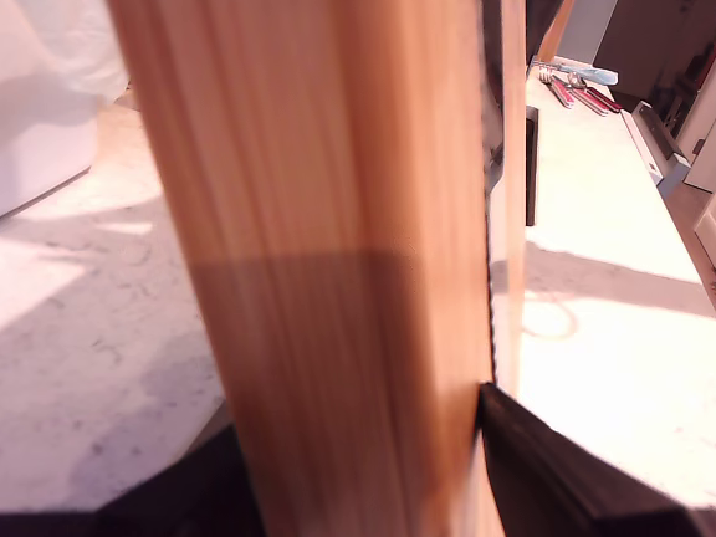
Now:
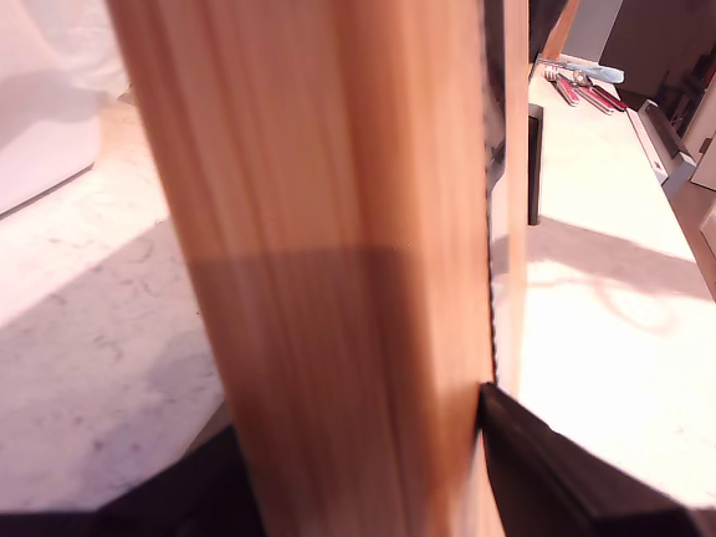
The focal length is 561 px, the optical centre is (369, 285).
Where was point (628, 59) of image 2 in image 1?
[622, 60]
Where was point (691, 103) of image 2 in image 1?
[685, 105]
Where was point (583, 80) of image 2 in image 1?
[578, 81]
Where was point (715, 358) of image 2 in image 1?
[712, 358]
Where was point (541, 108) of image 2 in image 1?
[536, 110]
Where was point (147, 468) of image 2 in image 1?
[147, 471]
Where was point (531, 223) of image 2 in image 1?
[528, 223]
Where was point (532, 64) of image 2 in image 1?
[528, 65]
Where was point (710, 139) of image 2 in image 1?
[703, 141]
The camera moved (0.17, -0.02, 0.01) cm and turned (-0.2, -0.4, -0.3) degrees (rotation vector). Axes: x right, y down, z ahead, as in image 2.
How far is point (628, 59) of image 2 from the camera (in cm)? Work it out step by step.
Same point in image 1: (622, 60)
Lens distortion: small
Corrected for the turn = (622, 60) rotated by (0.2, 0.4, 0.3) degrees = (628, 58)
Parallax in y = 58 - 59 = -1 px, too small to triangulate
Depth by eye ≈ 292.6 cm
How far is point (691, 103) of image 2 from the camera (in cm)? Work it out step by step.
Same point in image 1: (685, 105)
Lens distortion: small
Corrected for the turn = (685, 105) rotated by (0.2, 0.4, 0.3) degrees = (691, 104)
Parallax in y = 104 - 103 = 1 px, too small to triangulate
Depth by eye ≈ 285.3 cm
